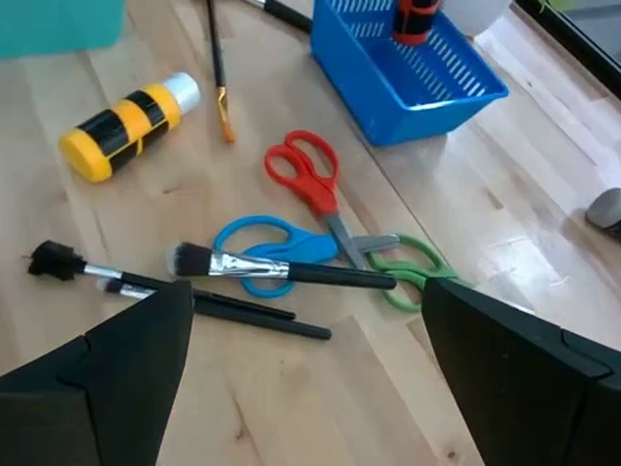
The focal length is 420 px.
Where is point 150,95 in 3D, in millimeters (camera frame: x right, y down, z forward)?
(-105, -90, 271)

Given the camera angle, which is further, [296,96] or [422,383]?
[296,96]

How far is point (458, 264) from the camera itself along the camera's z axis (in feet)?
1.037

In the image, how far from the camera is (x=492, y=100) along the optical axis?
0.337 meters

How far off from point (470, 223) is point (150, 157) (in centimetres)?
24.5

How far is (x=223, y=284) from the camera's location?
253 mm

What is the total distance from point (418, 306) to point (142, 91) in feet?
0.752

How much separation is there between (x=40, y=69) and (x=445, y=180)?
0.324 meters

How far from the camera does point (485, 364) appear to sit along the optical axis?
9.0cm

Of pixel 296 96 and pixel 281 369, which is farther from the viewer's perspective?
pixel 296 96

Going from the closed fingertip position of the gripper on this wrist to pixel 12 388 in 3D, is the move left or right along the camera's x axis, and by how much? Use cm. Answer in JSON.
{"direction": "left", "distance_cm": 4.3}

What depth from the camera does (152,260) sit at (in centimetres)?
24.8

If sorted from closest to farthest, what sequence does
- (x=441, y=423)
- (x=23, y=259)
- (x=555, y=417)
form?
(x=555, y=417) < (x=23, y=259) < (x=441, y=423)

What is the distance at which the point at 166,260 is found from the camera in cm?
24.9

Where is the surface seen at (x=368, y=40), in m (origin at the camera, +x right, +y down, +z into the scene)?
(0.054, -0.184, 0.409)

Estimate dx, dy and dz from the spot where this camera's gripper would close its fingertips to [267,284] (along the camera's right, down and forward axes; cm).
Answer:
(-3.0, 1.3, 15.1)

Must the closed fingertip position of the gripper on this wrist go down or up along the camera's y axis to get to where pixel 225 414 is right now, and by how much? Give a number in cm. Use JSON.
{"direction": "down", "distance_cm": 7.7}

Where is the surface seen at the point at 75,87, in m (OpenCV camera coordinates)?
(-0.171, -0.106, 0.296)

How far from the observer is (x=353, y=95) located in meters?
0.348

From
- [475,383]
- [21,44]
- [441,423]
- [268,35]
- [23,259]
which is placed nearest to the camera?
[475,383]

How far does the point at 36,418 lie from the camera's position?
0.046 m

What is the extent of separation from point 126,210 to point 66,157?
0.048 meters

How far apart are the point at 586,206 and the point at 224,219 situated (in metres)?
0.324

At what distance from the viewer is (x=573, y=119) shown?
463 millimetres

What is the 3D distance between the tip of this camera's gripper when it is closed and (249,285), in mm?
150

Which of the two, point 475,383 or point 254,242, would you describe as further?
point 254,242

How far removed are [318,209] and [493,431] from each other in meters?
0.213
